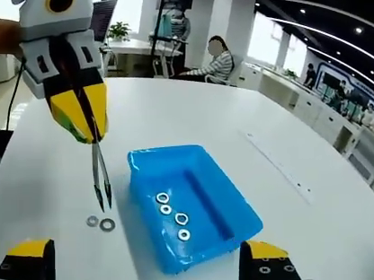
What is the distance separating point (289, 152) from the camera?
51.4cm

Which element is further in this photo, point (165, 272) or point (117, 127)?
point (117, 127)

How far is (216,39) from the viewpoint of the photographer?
1.991 metres

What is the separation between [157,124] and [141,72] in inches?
100.38

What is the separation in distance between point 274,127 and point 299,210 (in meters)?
0.399

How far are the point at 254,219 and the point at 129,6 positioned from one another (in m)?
4.439

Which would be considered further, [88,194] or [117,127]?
[117,127]

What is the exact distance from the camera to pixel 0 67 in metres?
2.105

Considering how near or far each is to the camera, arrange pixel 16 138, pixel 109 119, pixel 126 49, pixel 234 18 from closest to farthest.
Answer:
pixel 16 138 → pixel 109 119 → pixel 126 49 → pixel 234 18

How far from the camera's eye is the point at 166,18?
63.75 inches

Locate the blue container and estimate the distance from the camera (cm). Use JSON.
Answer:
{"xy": [221, 199], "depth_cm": 25.7}

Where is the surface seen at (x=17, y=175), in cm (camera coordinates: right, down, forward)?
(-26.5, 5.1, 20.8)

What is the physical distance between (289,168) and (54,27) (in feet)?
1.737

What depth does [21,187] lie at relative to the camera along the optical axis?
0.195 meters

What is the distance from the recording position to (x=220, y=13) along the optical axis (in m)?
3.541

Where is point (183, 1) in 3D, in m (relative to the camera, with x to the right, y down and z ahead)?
(0.039, -1.372, 1.514)

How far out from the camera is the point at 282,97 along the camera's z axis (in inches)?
118.57

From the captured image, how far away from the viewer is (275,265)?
0.078 m
